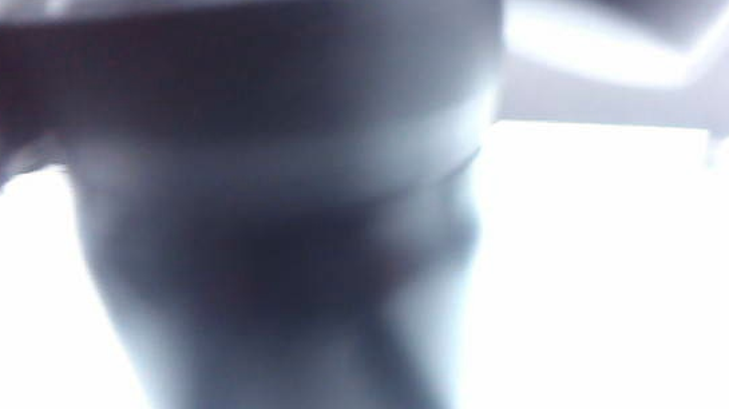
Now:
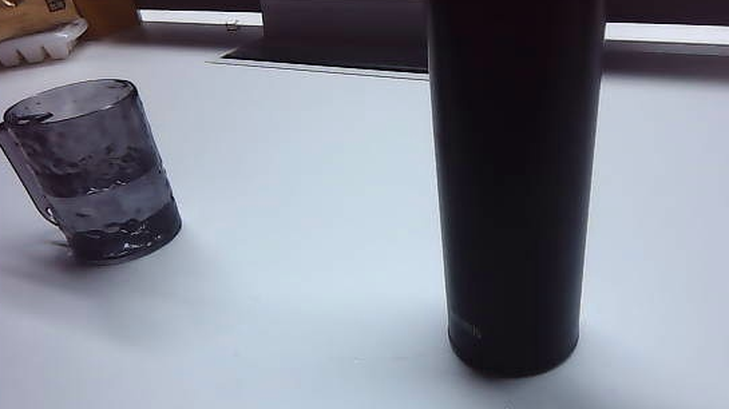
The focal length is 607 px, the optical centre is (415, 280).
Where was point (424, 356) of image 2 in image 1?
out of view
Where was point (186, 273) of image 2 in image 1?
out of view
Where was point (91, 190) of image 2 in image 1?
out of view
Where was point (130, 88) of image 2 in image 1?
out of view
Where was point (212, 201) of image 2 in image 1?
out of view
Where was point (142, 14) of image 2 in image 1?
out of view
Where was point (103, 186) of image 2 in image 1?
out of view
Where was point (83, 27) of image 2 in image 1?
out of view
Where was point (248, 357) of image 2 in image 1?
out of view
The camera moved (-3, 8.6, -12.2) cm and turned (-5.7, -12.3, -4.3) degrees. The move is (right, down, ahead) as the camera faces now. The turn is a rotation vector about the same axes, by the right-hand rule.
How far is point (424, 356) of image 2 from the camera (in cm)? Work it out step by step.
Same point in image 1: out of view, so can't triangulate
Estimated depth ≈ 30.5 cm
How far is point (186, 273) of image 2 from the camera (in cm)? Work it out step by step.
Same point in image 1: out of view, so can't triangulate
Estimated depth ≈ 38.7 cm
